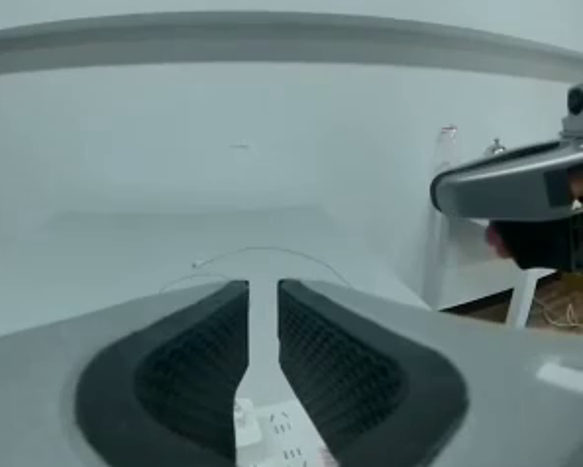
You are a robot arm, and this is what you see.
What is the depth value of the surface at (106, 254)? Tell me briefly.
Roughly 704 millimetres from the viewpoint.
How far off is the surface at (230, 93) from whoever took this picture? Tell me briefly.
It's about 1031 millimetres away.
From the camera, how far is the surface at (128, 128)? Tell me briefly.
Roughly 1013 millimetres from the viewpoint.
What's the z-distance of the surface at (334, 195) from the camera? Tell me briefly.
The surface at (334, 195) sits about 1240 millimetres away.
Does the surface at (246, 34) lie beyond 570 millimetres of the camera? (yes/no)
Yes
